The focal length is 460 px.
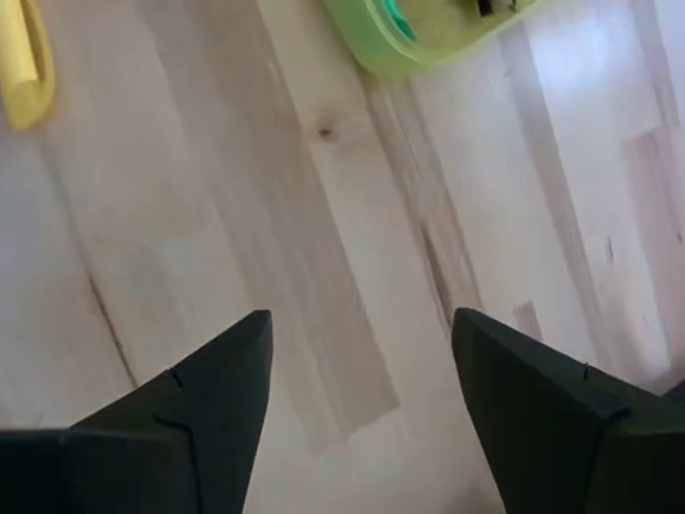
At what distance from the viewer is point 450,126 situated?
21.8 cm

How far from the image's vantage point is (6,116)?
15.0 cm

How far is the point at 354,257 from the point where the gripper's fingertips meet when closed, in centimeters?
9.3

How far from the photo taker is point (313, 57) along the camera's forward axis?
19.1 centimetres

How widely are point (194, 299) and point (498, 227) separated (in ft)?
0.48

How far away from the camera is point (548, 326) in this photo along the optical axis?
9.66 inches

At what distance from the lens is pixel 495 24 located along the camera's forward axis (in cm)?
21.2

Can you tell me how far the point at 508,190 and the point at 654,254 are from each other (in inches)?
4.53

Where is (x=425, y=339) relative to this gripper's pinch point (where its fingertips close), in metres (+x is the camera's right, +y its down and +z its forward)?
(0.030, 0.019, 0.107)

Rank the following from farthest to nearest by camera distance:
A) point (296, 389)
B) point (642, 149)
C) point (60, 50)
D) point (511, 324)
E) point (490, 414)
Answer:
point (642, 149)
point (511, 324)
point (296, 389)
point (60, 50)
point (490, 414)

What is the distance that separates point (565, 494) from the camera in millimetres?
67

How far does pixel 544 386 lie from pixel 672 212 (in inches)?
10.78

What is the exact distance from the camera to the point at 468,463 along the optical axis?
228 mm

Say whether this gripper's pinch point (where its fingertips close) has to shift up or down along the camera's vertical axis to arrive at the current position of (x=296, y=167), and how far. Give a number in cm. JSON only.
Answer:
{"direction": "up", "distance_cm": 5.5}

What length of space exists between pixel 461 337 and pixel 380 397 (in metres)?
0.12

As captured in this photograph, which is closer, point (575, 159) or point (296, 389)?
point (296, 389)

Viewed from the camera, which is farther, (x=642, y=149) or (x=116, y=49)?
(x=642, y=149)

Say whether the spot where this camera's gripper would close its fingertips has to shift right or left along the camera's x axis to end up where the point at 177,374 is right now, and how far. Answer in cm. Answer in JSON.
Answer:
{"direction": "left", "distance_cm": 3.4}

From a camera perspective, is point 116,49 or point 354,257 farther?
point 354,257

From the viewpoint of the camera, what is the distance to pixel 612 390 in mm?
68

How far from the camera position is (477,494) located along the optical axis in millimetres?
231

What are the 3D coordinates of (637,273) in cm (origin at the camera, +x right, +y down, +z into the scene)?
(17.1, 1.0, 27.1)

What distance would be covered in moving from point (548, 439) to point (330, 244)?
0.14 metres

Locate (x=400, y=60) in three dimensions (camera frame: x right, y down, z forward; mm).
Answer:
(21, -73, 172)

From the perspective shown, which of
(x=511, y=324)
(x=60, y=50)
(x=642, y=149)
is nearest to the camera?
(x=60, y=50)

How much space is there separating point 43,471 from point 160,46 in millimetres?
169

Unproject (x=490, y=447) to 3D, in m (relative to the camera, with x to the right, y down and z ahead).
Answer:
(0.028, 0.037, 0.090)
